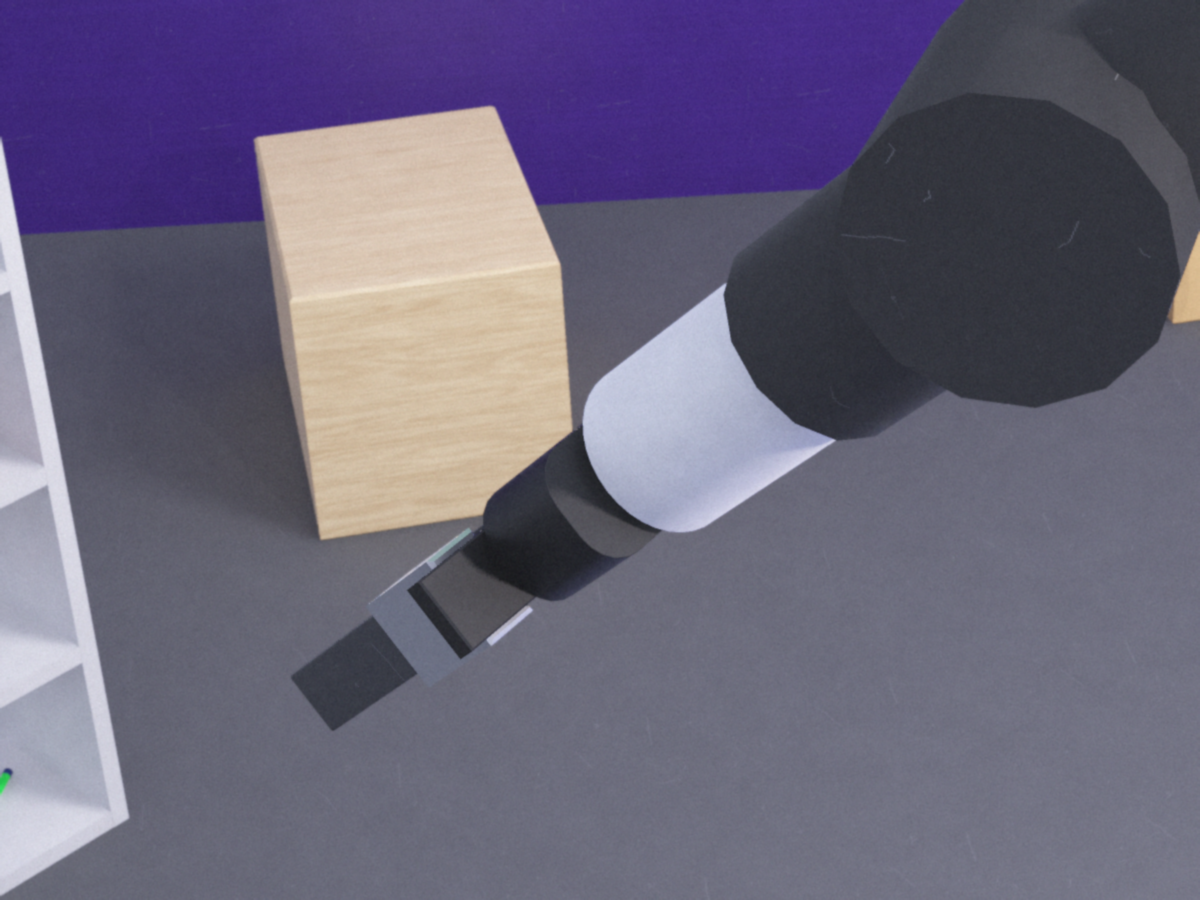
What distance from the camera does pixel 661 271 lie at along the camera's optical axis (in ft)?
11.39

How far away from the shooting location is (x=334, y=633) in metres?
2.81

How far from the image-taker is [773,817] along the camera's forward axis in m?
2.51

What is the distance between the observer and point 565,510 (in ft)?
1.90

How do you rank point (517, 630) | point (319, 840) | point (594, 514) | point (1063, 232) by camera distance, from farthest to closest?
point (517, 630) → point (319, 840) → point (594, 514) → point (1063, 232)

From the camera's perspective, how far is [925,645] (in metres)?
2.73

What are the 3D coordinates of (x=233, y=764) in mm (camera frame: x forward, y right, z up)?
(2627, -360, -309)

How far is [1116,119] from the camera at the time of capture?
0.46 meters

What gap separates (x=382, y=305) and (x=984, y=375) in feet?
7.75

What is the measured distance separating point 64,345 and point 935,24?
1210 mm

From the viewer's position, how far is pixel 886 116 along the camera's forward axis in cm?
49.1

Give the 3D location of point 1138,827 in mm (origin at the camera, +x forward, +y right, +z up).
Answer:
(2468, 497, -349)

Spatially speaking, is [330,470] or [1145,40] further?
[330,470]

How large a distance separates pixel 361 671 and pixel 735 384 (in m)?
0.15

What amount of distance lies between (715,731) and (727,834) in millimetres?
158

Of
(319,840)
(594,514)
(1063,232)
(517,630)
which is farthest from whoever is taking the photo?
(517,630)

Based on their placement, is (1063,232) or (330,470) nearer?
(1063,232)

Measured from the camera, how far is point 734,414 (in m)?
0.55

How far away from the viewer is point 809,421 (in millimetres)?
540

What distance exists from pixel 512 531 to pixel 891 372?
4.26 inches

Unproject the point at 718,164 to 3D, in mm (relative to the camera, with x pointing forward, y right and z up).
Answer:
(3633, 161, 388)

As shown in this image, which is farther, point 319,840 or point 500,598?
point 319,840

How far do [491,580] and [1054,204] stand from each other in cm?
17.9
